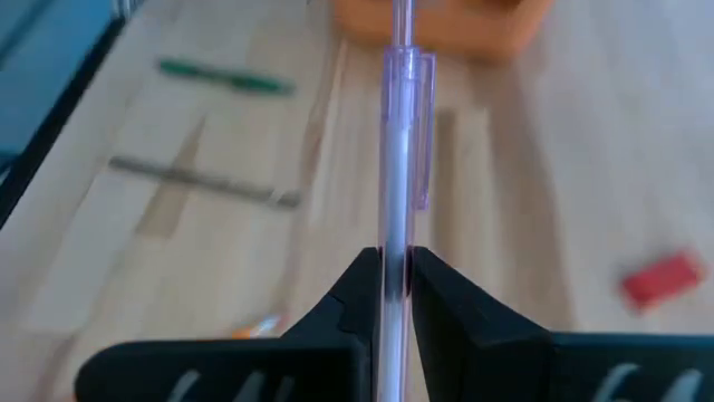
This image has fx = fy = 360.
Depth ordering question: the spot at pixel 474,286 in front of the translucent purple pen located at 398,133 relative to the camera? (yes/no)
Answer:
yes
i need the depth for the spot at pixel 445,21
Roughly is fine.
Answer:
12 in
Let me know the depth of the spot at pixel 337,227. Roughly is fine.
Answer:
10 in
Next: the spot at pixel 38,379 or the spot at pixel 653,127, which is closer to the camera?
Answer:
the spot at pixel 38,379
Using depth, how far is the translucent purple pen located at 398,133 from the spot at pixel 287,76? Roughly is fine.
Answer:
10 in
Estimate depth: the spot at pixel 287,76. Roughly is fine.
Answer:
13 in
